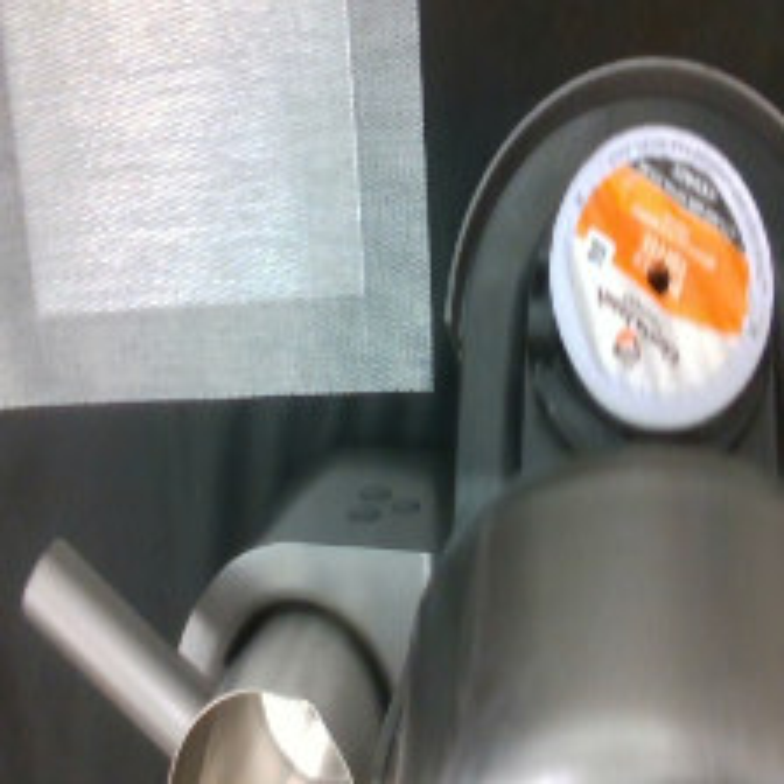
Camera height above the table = 0.497 m
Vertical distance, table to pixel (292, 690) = 0.177 m
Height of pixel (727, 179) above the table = 0.278 m
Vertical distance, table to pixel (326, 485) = 0.068 m
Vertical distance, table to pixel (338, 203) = 0.000 m
